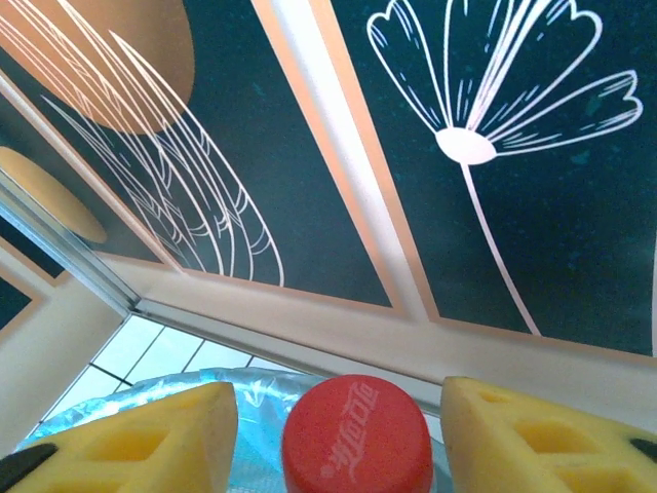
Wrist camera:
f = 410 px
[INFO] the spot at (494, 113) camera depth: 0.183 metres
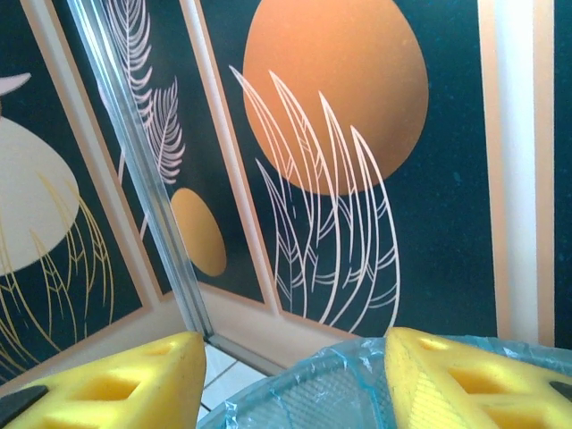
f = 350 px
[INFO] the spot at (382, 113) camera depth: 0.323 metres
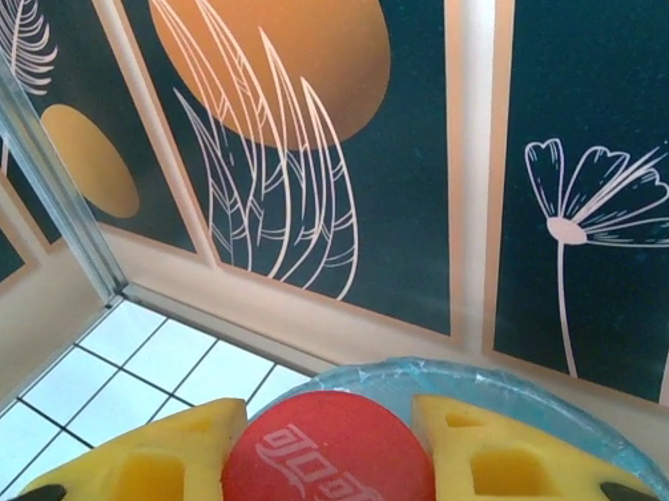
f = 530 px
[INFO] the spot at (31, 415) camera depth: 0.678 metres
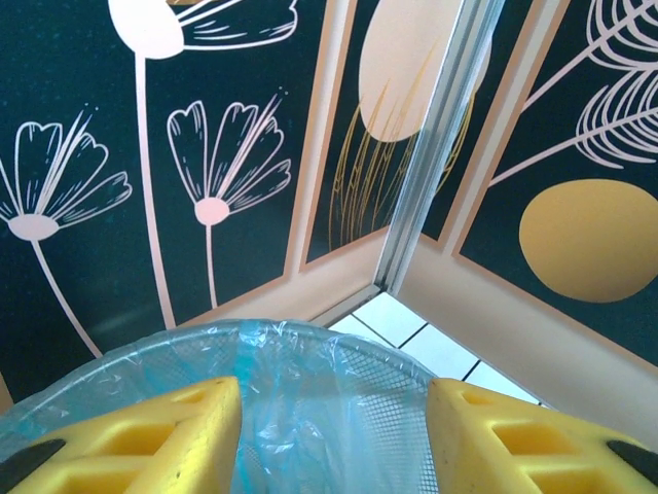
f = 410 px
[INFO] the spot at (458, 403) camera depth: 0.076 metres
